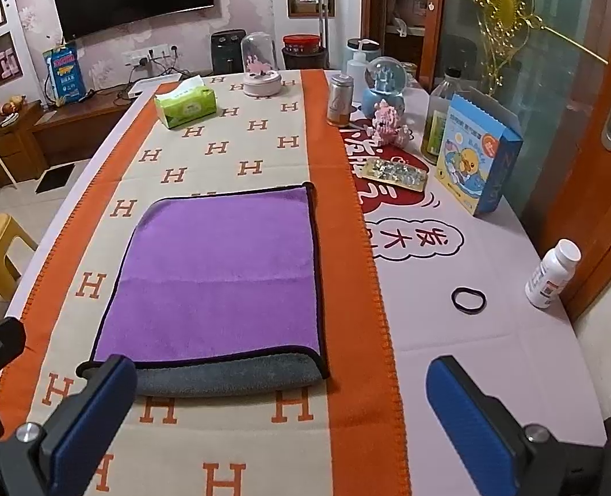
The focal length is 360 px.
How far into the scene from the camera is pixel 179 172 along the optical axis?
2.111 ft

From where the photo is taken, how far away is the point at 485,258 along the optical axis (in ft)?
1.636

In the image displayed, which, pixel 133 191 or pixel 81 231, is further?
pixel 133 191

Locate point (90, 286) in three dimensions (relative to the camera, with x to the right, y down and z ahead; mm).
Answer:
(-321, 57, 456)

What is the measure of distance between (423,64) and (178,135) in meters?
0.786

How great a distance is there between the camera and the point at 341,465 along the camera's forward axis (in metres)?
0.307

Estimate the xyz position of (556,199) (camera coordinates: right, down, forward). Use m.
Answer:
(0.433, -0.085, 0.491)

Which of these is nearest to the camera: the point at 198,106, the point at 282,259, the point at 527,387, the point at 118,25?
the point at 527,387

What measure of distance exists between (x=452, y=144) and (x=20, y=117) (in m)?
2.580

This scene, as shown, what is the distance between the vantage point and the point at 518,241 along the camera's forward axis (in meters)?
0.527

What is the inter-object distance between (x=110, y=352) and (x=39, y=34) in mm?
2661

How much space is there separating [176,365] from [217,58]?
1.999 meters

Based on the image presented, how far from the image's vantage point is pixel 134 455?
301 mm

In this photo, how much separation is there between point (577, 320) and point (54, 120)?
8.943 ft

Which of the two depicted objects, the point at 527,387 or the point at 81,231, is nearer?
the point at 527,387

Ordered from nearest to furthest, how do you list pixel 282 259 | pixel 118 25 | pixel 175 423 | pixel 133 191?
pixel 175 423
pixel 282 259
pixel 133 191
pixel 118 25

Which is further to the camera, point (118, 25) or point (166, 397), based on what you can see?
point (118, 25)

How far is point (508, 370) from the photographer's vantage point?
37.2cm

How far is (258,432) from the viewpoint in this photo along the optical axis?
0.331 metres

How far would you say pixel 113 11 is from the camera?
1.649 metres

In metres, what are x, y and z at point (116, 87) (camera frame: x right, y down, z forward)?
(-1.346, -1.183, 2.091)

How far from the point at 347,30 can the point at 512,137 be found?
1818mm

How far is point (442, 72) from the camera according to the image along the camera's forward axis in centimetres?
86.9
